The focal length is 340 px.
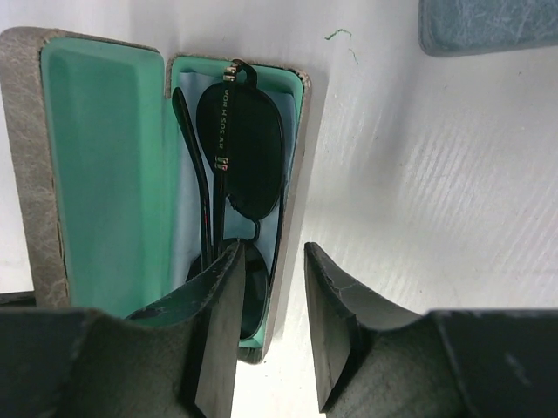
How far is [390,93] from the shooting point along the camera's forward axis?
144 mm

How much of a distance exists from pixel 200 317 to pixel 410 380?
1.71 inches

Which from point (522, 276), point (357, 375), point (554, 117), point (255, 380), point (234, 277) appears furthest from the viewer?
point (255, 380)

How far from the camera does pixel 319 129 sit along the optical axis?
0.16 metres

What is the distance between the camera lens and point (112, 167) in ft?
0.45

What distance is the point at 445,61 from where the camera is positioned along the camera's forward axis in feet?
0.44

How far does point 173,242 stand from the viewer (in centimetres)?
19.2

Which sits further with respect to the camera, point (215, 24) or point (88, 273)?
point (215, 24)

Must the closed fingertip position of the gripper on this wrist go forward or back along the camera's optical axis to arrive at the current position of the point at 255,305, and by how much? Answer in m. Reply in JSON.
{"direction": "forward", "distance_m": 0.030}

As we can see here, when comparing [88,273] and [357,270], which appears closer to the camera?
[88,273]

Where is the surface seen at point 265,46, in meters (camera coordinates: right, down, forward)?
(-0.006, -0.074, 0.153)

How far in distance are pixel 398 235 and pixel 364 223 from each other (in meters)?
0.02

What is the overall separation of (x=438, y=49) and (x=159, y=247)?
15.8cm

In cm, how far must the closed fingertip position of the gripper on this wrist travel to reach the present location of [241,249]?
2.0

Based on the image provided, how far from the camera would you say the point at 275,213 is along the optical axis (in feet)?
0.53

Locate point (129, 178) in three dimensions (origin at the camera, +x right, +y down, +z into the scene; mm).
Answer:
(-66, -14, 150)

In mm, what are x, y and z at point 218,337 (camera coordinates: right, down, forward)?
(-13, 28, 75)

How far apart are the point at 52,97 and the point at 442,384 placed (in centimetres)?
12.0

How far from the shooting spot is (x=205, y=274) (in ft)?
0.34

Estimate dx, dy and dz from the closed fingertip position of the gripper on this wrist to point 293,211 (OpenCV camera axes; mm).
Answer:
(9, -16, 26)

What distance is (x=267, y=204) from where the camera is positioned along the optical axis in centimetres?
15.4

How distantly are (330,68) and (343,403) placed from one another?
12.9cm

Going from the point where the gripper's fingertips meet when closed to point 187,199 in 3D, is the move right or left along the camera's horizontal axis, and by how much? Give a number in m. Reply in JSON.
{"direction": "left", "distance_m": 0.047}

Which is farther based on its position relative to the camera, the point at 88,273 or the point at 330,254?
the point at 330,254

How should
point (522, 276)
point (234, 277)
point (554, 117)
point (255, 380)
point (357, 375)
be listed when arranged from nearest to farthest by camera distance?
point (357, 375) → point (234, 277) → point (554, 117) → point (522, 276) → point (255, 380)

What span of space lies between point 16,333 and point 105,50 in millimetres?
118

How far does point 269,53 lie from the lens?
154 mm
